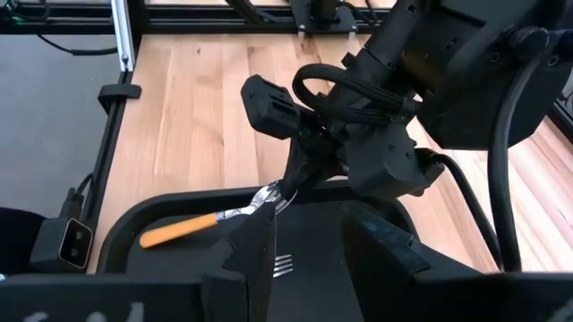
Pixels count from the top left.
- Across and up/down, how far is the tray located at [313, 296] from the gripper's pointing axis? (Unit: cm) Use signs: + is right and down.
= (2.0, 19.4)
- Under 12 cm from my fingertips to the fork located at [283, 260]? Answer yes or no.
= no
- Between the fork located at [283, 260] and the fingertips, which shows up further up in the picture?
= the fingertips
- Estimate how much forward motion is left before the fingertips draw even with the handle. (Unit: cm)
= 17.8
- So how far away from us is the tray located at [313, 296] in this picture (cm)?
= 31.7
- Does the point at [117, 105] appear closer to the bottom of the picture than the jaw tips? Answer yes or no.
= no
